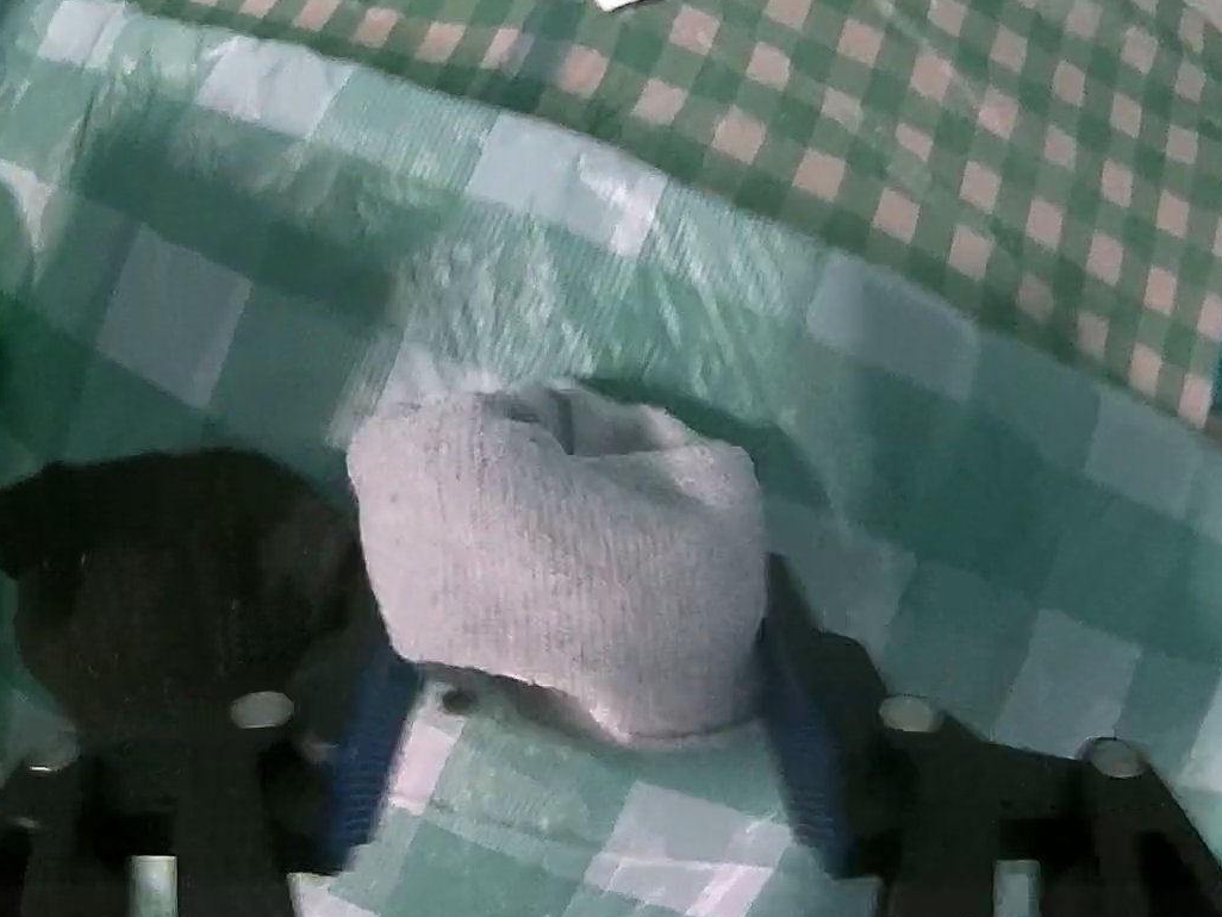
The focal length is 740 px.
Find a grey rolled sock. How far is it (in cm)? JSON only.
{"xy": [556, 559], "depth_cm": 8.1}
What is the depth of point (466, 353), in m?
0.13
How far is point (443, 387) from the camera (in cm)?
13.2
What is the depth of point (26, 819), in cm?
5.0
